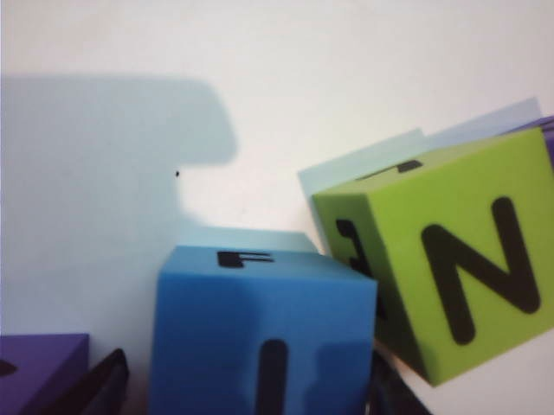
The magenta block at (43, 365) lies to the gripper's left.
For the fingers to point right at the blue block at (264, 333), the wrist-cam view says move up.
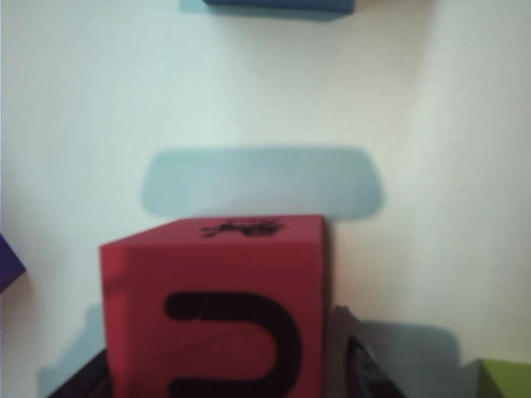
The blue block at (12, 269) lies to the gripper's left.
